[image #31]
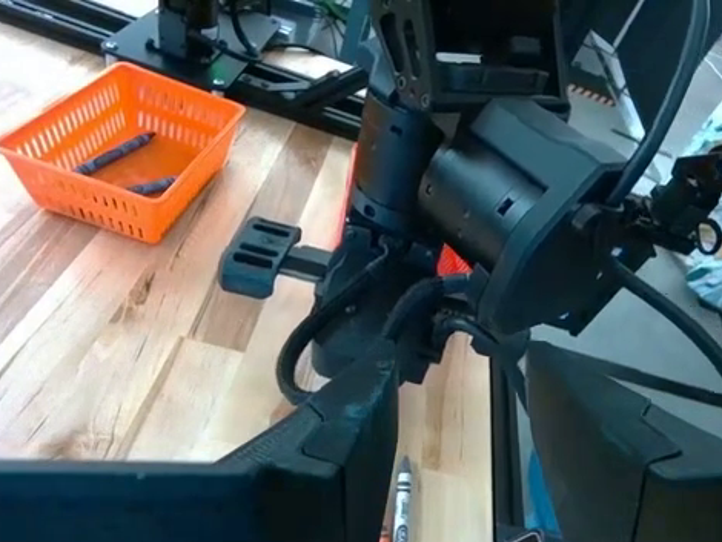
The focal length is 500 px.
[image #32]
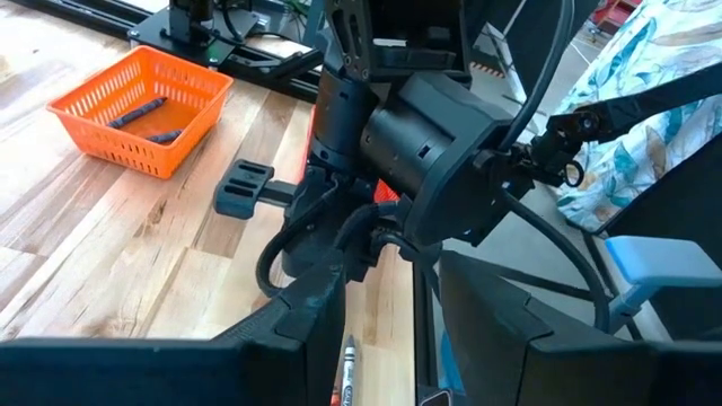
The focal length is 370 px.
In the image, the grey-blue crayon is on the left.
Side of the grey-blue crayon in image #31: left.
